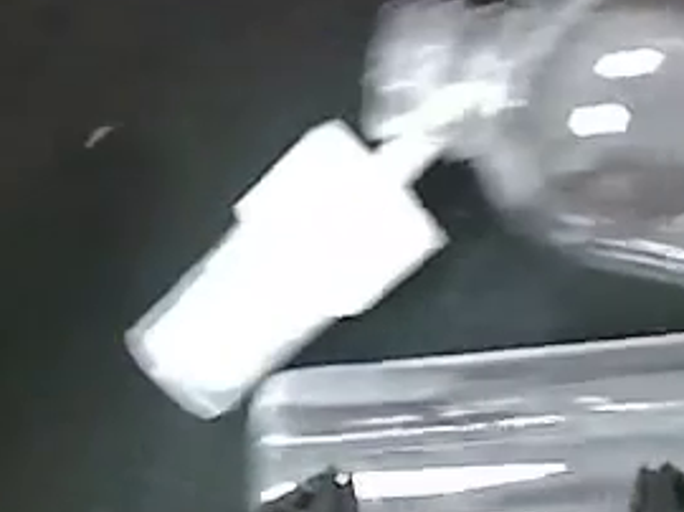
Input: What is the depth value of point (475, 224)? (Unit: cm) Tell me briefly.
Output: Looking through the camera, point (475, 224) is about 17.4 cm away.
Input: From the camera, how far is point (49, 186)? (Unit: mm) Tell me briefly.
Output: The camera is separated from point (49, 186) by 183 mm.
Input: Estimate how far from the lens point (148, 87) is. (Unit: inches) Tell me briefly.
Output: The camera sees point (148, 87) at a depth of 7.0 in.
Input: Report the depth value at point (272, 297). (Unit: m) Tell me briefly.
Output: The camera sees point (272, 297) at a depth of 0.171 m.
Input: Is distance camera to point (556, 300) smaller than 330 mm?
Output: Yes.
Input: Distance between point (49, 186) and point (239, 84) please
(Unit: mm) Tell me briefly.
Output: The actual distance between point (49, 186) and point (239, 84) is close to 33 mm.
